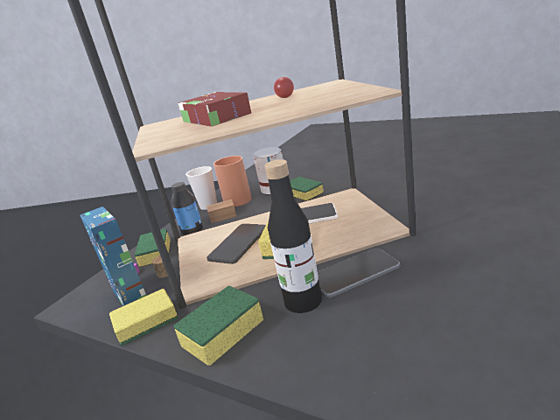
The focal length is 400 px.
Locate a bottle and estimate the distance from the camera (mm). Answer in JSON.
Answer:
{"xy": [185, 209], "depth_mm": 902}

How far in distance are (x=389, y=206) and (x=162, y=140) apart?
493mm

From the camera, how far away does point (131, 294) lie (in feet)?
2.279

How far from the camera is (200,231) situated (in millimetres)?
919

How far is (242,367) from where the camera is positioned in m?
0.533

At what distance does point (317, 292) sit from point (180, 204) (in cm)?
42.1

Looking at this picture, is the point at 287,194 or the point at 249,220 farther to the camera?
the point at 249,220

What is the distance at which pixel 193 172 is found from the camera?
1050mm

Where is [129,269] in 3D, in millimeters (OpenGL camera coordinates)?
(-256, -102, -681)

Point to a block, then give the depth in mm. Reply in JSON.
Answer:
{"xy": [221, 211], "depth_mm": 958}

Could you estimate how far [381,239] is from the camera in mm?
745

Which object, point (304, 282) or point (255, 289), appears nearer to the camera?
point (304, 282)

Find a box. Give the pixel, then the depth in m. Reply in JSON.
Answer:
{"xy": [114, 255], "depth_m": 0.660}

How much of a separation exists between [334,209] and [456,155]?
0.422 meters

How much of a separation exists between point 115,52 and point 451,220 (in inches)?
27.71

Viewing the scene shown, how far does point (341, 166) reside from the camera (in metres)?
1.147

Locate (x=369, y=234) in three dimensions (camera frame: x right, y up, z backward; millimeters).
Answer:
(171, -48, -767)

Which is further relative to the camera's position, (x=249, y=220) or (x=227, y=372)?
(x=249, y=220)

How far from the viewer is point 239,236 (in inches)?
33.17

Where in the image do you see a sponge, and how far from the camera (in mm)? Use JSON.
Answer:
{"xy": [219, 324], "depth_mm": 558}

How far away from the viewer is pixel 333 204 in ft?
3.013
